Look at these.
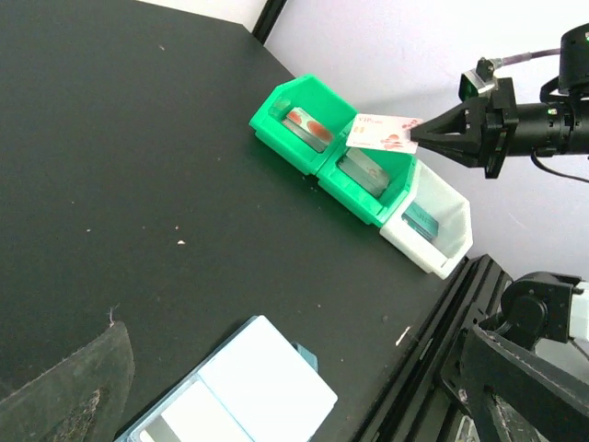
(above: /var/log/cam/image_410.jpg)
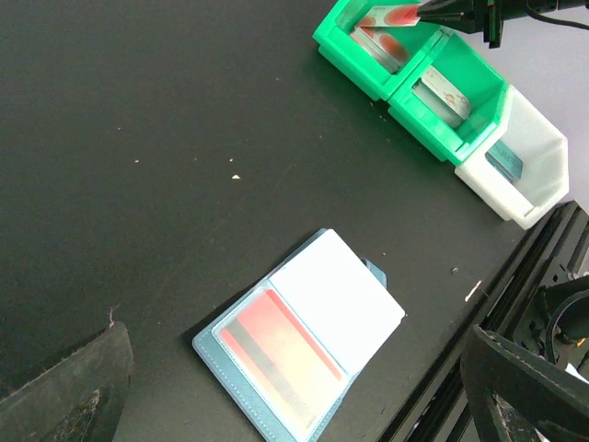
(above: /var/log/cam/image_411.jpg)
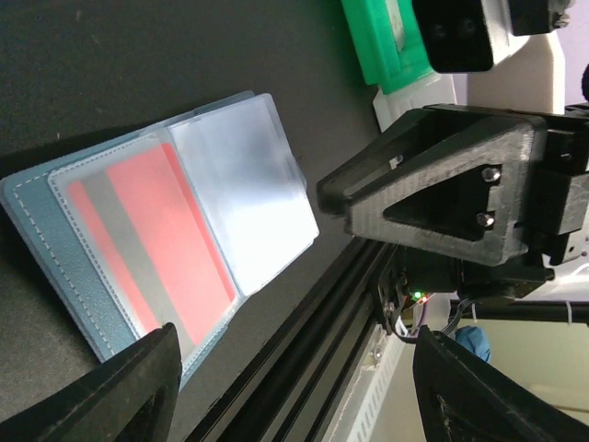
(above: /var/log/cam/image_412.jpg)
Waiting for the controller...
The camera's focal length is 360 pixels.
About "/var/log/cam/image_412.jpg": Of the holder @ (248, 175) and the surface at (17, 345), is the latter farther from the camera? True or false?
False

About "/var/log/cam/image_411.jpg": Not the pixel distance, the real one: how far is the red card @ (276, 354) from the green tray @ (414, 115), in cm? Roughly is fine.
Around 33 centimeters.

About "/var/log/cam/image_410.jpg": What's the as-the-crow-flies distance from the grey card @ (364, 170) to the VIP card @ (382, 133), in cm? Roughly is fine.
Just about 17 centimeters.

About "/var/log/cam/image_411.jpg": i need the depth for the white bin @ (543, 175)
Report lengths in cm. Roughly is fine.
The camera is 49 centimeters from the white bin @ (543, 175).

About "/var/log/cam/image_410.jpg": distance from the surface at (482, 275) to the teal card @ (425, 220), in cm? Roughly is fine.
They're about 15 centimeters apart.

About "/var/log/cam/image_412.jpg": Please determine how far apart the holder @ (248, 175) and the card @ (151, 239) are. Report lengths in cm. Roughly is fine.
Roughly 7 centimeters.

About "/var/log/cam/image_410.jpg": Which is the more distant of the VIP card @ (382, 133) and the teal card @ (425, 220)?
The teal card is the more distant one.

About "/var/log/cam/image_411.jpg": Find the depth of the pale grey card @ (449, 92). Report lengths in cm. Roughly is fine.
Close to 53 centimeters.

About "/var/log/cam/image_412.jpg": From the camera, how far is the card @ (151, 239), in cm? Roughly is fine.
The depth is 14 centimeters.

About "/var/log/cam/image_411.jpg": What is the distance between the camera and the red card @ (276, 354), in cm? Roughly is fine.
25 centimeters or so.

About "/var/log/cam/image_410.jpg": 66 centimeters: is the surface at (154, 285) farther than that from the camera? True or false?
False

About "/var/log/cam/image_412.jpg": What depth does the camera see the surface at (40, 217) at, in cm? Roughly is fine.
11 centimeters from the camera.

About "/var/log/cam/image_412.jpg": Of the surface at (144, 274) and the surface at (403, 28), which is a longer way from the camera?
The surface at (403, 28) is the more distant one.

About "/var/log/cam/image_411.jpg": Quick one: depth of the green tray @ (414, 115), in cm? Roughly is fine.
That's 43 centimeters.

